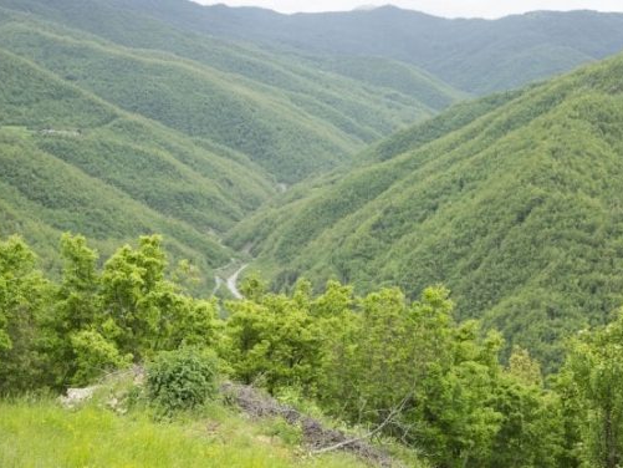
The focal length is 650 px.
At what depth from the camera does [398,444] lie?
21.9 metres

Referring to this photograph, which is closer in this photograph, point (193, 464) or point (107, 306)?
point (193, 464)

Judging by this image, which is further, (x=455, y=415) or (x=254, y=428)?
(x=455, y=415)

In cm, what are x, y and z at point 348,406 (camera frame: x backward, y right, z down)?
(-3496, 201, 927)

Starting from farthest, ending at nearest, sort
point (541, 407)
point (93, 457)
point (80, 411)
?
point (541, 407) > point (80, 411) > point (93, 457)

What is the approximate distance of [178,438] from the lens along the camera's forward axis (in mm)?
14739

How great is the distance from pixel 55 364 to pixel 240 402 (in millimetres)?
19785

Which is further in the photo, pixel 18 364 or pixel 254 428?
pixel 18 364

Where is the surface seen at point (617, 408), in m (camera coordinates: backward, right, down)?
(-24.13, 11.31, 6.46)

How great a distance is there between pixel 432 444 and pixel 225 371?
449 inches

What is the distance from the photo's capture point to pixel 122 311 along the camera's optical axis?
36.3 metres

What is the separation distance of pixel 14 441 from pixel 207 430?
16.0ft

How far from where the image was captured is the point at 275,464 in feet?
47.5

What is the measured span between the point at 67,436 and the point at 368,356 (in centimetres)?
2140

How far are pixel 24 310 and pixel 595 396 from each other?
28926 millimetres

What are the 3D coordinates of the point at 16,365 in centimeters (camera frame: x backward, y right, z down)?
(-3392, -1548, 690)

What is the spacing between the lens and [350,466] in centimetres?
1617

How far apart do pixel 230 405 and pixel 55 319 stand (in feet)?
66.5

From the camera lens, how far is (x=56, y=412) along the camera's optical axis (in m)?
15.5

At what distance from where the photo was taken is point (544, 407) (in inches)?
1516

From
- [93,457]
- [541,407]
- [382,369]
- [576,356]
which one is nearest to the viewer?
[93,457]

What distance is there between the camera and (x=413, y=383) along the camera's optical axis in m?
31.6

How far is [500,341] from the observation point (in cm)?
4355
